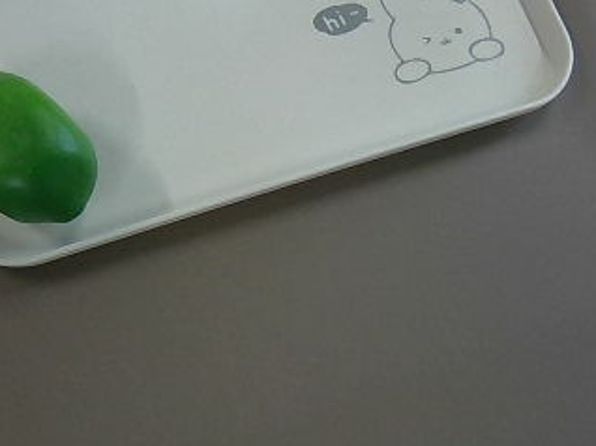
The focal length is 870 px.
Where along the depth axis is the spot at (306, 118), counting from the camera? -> 42.1 cm
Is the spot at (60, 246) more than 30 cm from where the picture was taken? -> Yep
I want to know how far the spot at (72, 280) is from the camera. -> 39.0 cm
